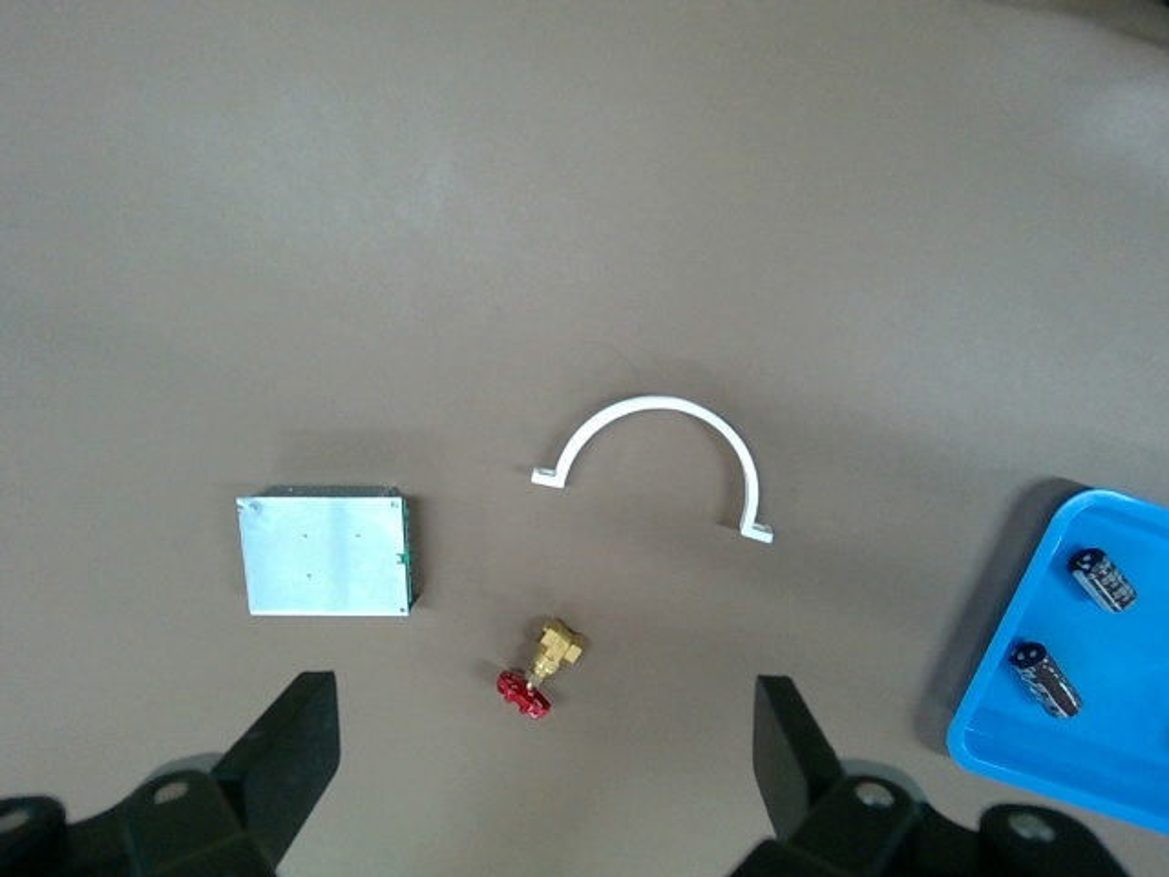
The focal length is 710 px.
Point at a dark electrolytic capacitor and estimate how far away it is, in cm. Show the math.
Pixel: (1036, 667)
Endpoints: (1020, 645), (1072, 715)
Size in pixels = √((1072 - 1020)² + (715 - 645)²) = 87 px
Actual size ≈ 6.9 cm
Depth = focal length × actual size / size in pixels = 710 × 6.9 / 87 = 56.3 cm
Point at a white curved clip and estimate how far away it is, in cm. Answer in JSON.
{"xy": [757, 530], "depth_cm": 56.5}
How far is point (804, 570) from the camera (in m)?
0.596
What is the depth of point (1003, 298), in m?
0.551
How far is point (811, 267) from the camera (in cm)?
54.8
